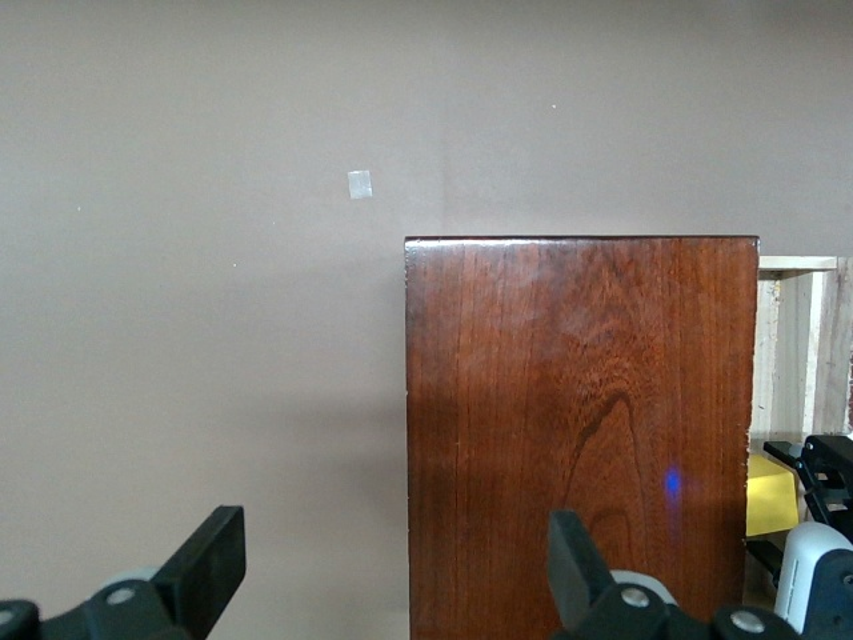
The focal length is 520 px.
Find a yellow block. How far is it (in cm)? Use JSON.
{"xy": [771, 486], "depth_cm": 42.5}
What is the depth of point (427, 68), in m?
0.565
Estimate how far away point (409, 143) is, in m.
0.572
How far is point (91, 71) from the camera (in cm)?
56.6
